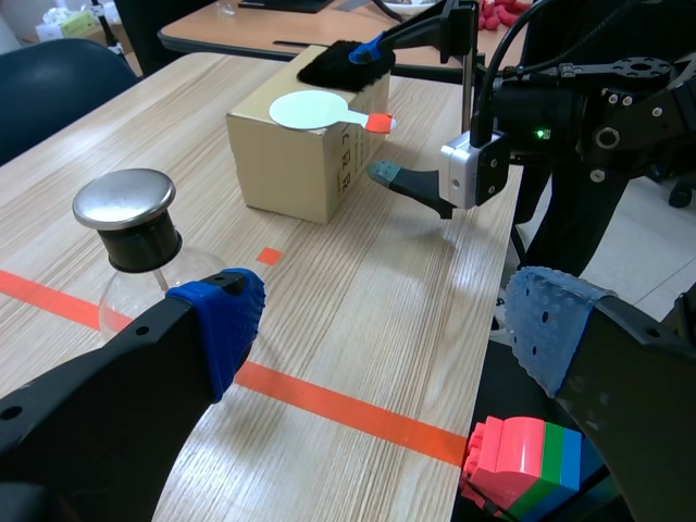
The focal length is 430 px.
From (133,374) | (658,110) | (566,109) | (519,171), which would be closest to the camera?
(133,374)

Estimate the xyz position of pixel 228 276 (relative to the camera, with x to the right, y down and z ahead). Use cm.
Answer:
(-3.3, 0.2, 11.5)

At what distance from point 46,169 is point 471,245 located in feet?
1.651

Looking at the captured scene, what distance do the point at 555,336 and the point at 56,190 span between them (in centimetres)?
54.9

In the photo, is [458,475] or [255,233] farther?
[255,233]

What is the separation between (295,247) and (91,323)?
0.602ft

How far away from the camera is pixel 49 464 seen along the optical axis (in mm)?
62

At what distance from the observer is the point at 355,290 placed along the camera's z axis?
14.62 inches

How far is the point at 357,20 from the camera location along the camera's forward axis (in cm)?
84.0

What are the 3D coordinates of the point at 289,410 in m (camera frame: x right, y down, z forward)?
(-0.043, 0.098, 0.297)

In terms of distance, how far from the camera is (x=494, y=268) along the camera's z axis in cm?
38.7

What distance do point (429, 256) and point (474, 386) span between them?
0.437 ft

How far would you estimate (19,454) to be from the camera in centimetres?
5.7

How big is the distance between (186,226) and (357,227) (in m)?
0.173

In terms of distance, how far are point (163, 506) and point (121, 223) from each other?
0.174 m

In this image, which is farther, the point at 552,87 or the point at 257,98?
the point at 257,98

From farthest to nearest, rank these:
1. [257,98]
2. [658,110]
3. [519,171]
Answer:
[519,171], [257,98], [658,110]

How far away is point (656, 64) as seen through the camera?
26.8cm

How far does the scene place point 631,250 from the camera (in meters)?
1.452

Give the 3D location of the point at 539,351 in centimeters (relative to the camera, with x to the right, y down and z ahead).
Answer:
(4.9, 2.1, 11.0)

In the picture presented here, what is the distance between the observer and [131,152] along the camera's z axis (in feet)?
1.742

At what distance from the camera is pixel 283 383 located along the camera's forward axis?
12.28 inches

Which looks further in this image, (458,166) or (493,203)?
(493,203)
